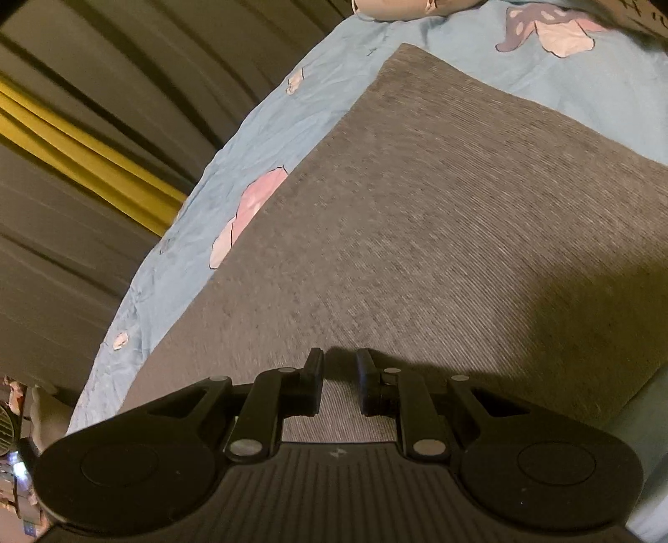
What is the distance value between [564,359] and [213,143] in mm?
1284

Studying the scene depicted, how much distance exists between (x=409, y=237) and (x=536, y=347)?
0.083 meters

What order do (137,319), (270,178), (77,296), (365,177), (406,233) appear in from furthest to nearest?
(77,296) → (137,319) → (270,178) → (365,177) → (406,233)

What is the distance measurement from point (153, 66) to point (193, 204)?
0.859 m

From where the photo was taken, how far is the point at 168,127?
0.944m

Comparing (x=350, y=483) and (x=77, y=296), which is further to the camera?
(x=77, y=296)

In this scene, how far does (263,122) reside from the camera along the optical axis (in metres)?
0.408

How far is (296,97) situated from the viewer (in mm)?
370

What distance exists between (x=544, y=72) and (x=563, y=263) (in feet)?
0.492

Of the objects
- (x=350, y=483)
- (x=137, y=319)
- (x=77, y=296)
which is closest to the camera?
(x=350, y=483)

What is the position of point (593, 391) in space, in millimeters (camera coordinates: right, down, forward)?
(90, 38, 77)

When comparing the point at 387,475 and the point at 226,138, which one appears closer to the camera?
the point at 387,475

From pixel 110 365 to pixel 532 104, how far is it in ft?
2.267

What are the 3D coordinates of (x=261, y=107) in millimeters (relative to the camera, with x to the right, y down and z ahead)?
(-130, -292, 446)

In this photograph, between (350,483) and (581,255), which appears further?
(581,255)

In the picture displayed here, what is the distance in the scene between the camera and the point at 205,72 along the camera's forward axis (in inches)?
34.91

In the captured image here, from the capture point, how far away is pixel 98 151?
80.6cm

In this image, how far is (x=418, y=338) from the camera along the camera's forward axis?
0.132 meters

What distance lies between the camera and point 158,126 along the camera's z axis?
0.924m

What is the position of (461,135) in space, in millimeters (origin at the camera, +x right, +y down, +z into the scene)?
(71, -86, 156)

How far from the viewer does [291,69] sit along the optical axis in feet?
3.293

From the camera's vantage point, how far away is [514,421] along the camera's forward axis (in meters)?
0.060

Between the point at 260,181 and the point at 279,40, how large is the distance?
3.343 feet
